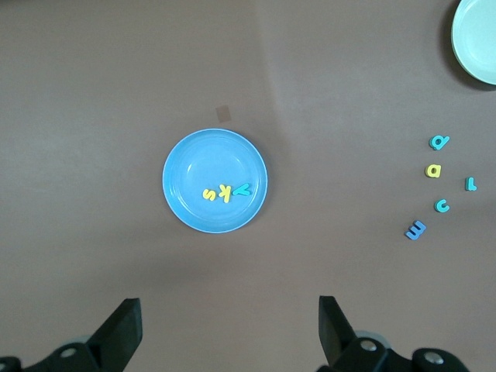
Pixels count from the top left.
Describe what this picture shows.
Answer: A blue plate with three small letters on it sits on a grey-brown surface, with more colourful letters and part of a pale turquoise dish to the right and two black gripper parts along the bottom edge.
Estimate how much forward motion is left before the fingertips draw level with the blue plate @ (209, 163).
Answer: 427 mm
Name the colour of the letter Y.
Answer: The letter Y is yellow.
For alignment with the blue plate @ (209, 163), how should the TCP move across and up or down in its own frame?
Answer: left by 70 mm / up by 76 mm
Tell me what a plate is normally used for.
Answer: A plate is normally used for holding and serving food.
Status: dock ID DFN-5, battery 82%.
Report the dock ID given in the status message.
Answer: The dock ID is DFN-5.
